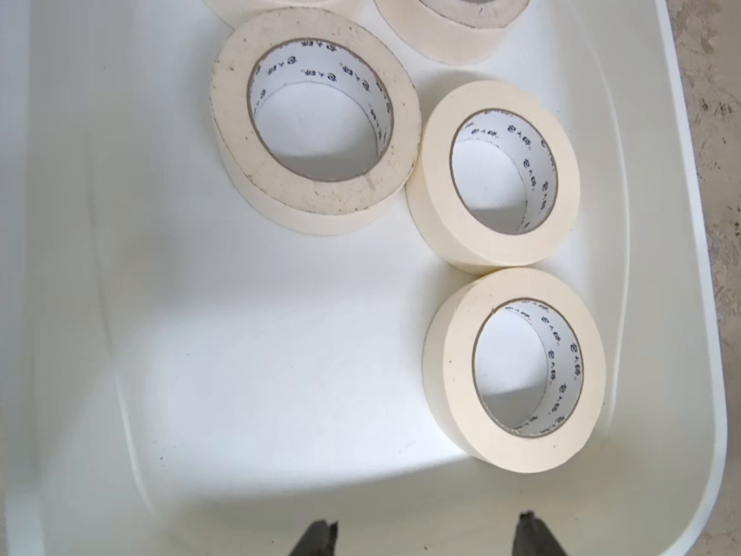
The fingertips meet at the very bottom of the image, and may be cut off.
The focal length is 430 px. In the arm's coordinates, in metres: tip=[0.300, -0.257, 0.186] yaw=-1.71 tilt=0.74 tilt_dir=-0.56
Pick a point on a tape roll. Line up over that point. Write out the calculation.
Tape roll: at (290, 47)
Going straight down, the gripper lands at: (330, 450)
Error right in the picture ≈ -0.037 m
Error up in the picture ≈ 0.211 m
Picture right, in the arm's axes = (cos(yaw), sin(yaw)) = (cos(-1.71), sin(-1.71)) = (-0.139, -0.990)
Picture up, in the arm's axes = (-sin(yaw), cos(yaw)) = (0.990, -0.139)
Move = error right × picture right + error up × picture up = -0.037 × (-0.139, -0.990) + 0.211 × (0.990, -0.139) = (0.214, 0.007) m
Goal = tip + move = (0.300, -0.257) + (0.214, 0.007) = (0.514, -0.250) m
Distance to move = √(0.214² + 0.007²) = 0.214 m
Lined up before the move (within 0.02 m)? 0.214 ≥ 0.02, so no
